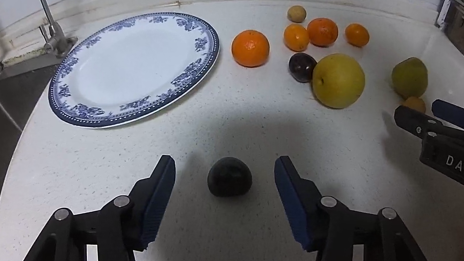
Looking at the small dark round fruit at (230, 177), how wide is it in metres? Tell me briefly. Approximately 0.027 meters.
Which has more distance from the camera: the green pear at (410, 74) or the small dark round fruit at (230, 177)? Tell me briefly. It's the green pear.
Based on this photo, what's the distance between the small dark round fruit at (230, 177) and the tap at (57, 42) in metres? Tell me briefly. Looks like 0.359 meters.
